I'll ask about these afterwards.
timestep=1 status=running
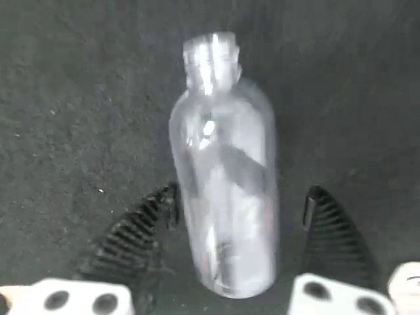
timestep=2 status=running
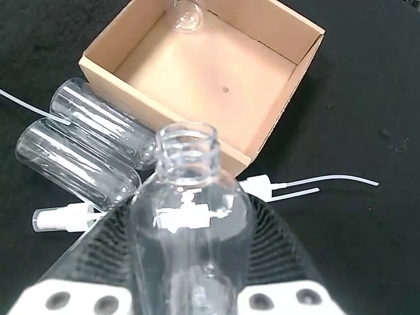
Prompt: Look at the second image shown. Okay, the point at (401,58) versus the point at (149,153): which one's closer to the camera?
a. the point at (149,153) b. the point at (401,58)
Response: a

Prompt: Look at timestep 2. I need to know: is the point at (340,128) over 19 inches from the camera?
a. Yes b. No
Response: b

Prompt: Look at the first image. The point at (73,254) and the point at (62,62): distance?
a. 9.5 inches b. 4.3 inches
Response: b

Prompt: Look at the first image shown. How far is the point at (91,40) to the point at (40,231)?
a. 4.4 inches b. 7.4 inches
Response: a

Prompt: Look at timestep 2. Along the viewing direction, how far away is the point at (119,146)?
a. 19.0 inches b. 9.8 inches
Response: b

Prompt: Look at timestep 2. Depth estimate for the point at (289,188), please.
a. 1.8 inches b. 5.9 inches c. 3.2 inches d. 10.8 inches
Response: d

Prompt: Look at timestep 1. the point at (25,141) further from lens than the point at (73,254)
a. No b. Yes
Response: a

